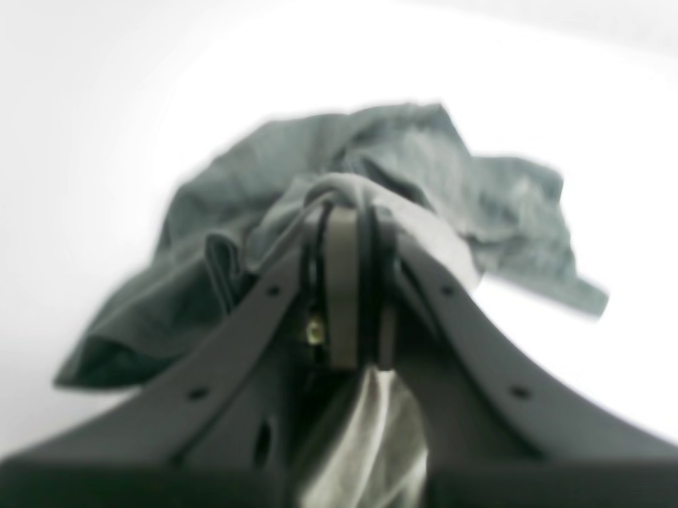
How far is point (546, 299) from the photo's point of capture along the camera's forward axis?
0.870 ft

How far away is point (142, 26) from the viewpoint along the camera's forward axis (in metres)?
0.43

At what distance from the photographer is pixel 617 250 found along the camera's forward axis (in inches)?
11.49

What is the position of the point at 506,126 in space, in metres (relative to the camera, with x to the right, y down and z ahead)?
(0.162, -0.123, 0.365)

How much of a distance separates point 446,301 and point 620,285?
0.27 meters

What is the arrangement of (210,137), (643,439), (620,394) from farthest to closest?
(210,137) → (620,394) → (643,439)

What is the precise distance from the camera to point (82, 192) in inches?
11.97

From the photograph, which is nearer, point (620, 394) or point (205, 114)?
point (620, 394)

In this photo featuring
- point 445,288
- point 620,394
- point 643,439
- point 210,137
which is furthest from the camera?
point 210,137

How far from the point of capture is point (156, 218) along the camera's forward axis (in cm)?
29.3

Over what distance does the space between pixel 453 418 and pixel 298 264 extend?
4.7 centimetres

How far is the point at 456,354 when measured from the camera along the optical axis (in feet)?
0.21

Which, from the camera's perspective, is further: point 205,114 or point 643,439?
point 205,114

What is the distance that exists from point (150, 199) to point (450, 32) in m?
0.39

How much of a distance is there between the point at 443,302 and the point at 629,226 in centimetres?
31.7

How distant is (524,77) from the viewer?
1.345 ft

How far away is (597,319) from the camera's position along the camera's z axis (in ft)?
0.85

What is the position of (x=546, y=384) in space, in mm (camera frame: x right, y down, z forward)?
(32, 20, 57)

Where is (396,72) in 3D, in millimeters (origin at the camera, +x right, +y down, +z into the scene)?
(61, -191, 404)

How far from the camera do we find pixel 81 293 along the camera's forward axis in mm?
259

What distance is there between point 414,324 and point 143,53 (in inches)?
17.43

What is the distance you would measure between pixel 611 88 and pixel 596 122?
73 mm

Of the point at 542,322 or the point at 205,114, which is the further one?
the point at 205,114
